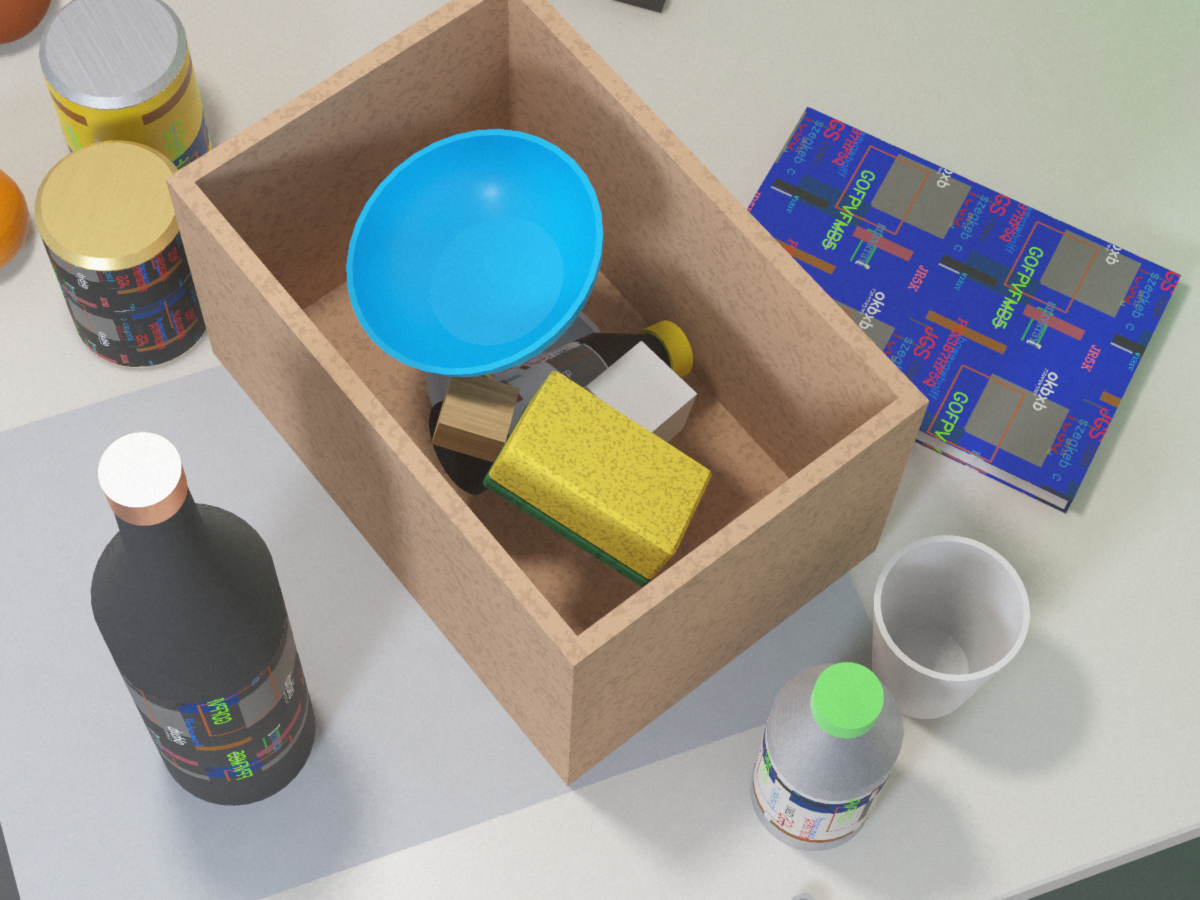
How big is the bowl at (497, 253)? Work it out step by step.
Physical size ~ 12.0 cm
Endpoints: (348, 253), (601, 253)
Apparent size = 601 - 348 = 253 px
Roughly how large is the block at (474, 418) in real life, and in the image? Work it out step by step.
Physical size ~ 3.6 cm
Endpoints: (464, 453), (487, 378)
Apparent size = sqrt((487 - 464)**2 + (453 - 378)**2) = 78 px
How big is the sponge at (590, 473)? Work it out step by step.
Physical size ~ 8.9 cm
Endpoints: (515, 425), (684, 533)
Apparent size = sqrt((684 - 515)**2 + (533 - 425)**2) = 201 px
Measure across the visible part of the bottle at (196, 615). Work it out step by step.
Physical size ~ 7.3 cm
Endpoints: (113, 656), (277, 577)
Apparent size = sqrt((277 - 113)**2 + (656 - 577)**2) = 182 px
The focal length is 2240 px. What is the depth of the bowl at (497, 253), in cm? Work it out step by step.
Distance from the camera = focal length * physical size / apparent size = 2240 * 12.0 / 253 = 106.2 cm
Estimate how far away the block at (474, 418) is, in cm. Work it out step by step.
Distance from the camera = focal length * physical size / apparent size = 2240 * 3.6 / 78 = 103.4 cm
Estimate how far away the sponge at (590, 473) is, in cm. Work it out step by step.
Distance from the camera = focal length * physical size / apparent size = 2240 * 8.9 / 201 = 99.2 cm
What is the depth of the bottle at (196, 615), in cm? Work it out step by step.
Distance from the camera = focal length * physical size / apparent size = 2240 * 7.3 / 182 = 89.8 cm
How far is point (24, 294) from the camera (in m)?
1.189
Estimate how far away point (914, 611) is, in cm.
110.4
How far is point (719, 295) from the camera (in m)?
1.085
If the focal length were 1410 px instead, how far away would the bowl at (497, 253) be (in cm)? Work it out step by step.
Distance from the camera = focal length * physical size / apparent size = 1410 * 12.0 / 253 = 66.9 cm
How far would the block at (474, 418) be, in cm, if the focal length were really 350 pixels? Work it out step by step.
Distance from the camera = focal length * physical size / apparent size = 350 * 3.6 / 78 = 16.2 cm
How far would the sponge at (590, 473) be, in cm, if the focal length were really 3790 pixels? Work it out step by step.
Distance from the camera = focal length * physical size / apparent size = 3790 * 8.9 / 201 = 167.8 cm
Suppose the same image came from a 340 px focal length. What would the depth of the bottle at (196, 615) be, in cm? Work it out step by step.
Distance from the camera = focal length * physical size / apparent size = 340 * 7.3 / 182 = 13.6 cm
